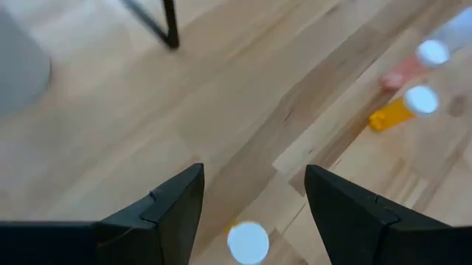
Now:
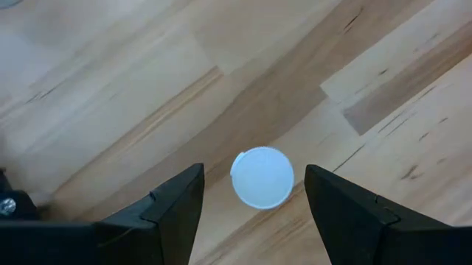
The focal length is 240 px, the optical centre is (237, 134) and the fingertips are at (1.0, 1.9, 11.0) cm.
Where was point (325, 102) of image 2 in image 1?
[276, 176]
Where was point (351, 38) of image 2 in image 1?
[289, 130]
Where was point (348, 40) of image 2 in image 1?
[287, 131]
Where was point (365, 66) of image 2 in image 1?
[299, 148]
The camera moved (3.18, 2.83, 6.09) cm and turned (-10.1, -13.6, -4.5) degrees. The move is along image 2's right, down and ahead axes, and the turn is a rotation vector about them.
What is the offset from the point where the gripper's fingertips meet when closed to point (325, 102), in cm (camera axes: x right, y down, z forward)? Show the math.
Same point in image 1: (276, 176)
Lens distortion: small
With the camera's turn undone = (276, 176) rotated by (10.1, 13.6, 4.5) degrees = (335, 140)
Shift in y = 140 − 102 = 38 px
Pixels from centre = 140 − 134 = 6 px
Depth = (focal length × move down − pixels from centre × move ahead) / shift = (240 × 2.83 − 6 × 6.09) / 38 = (679.2 − 36.54) / 38 = 642.66 / 38 = 16.9 cm
Right of the camera = (x − centre x) × depth / focal length = (325 − 237) × 16.9 / 240 = 6.2 cm
Down from the camera = (y − centre y) × depth / focal length = (102 − 134) × 16.9 / 240 = -2.3 cm
From the fingertips = (right, down, depth) − fingertips = (6.2, -2.3, 16.9) − (1.0, 1.9, 11.0) = (5.2, -4.2, 5.9) cm
Between the fingers? no
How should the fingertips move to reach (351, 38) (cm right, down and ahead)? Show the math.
Same point in image 1: (289, 130)
Lens distortion: small
With the camera's turn undone = (289, 130) rotated by (10.1, 13.6, 4.5) degrees = (357, 92)
Shift in y = 92 − 38 = 54 px
Pixels from centre = 92 − 134 = -42 px
Depth = (focal length × move down − pixels from centre × move ahead) / shift = (240 × 2.83 − (-42) × 6.09) / 54 = (679.2 − (-255.78)) / 54 = 934.98 / 54 = 17.3 cm
Right of the camera = (x − centre x) × depth / focal length = (351 − 237) × 17.3 / 240 = 8.2 cm
Down from the camera = (y − centre y) × depth / focal length = (38 − 134) × 17.3 / 240 = -6.9 cm
From the fingertips = (right, down, depth) − fingertips = (8.2, -6.9, 17.3) − (1.0, 1.9, 11.0) = (7.2, -8.8, 6.3) cm
Between the fingers? no
